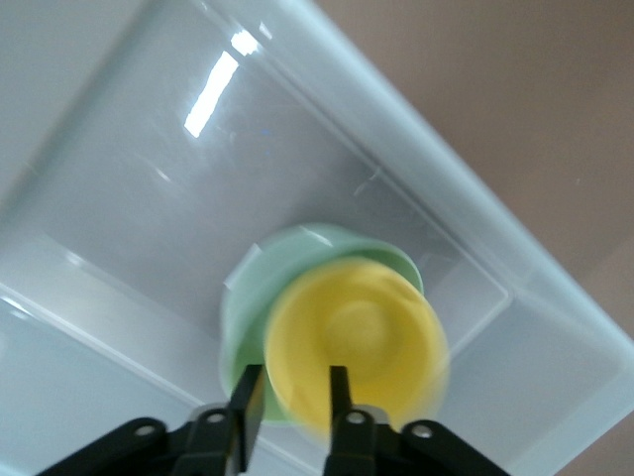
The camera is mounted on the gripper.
How far away does the spot at <48, 430> sit from the point where this was shot?
About 0.280 metres.
How much deeper does the spot at <531, 359> sit in the image than the spot at <224, 129>?
About 0.040 metres.
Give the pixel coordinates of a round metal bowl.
I don't see any round metal bowl in this image.
i need the depth for the cup at pixel <367, 342>
About 0.181 metres.
